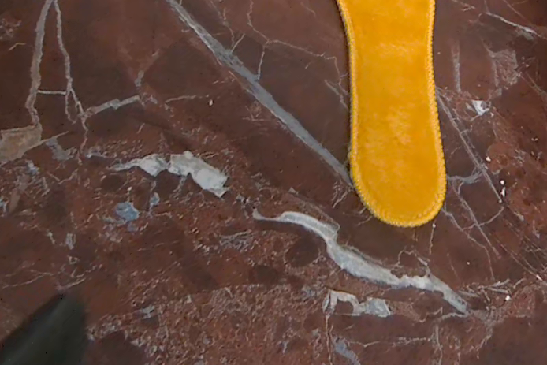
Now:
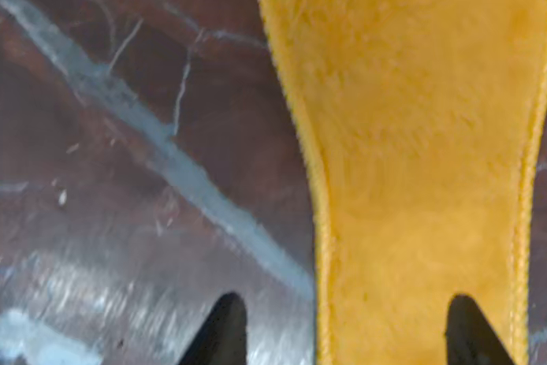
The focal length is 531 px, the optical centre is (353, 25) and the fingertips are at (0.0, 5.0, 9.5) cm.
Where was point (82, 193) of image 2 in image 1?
[219, 101]
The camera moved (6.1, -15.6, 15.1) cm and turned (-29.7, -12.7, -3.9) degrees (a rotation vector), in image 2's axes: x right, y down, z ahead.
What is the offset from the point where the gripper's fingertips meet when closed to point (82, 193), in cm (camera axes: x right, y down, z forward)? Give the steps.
Same point in image 1: (219, 101)
Lens distortion: small
With the camera's turn undone = (219, 101) rotated by (29.7, 12.7, 3.9) degrees = (342, -189)
Parallax in y = -189 - 193 = -382 px
Pixels from centre = -189 - 25 = -214 px
Depth = (focal length · move down - pixels from centre · move ahead) / parallax = (531 · (-15.6) - (-214) · 15.1) / (-382) = (-8283.6 - (-3231.4)) / (-382) = -5052.2 / (-382) = 13.2 cm
Right of the camera ≈ -6.7 cm
Down from the camera ≈ 3.9 cm
From the fingertips = (right, down, depth) - fingertips = (-6.7, 3.9, 13.2) - (0.0, 5.0, 9.5) = (-6.7, -1.1, 3.7) cm
Between the fingers? no
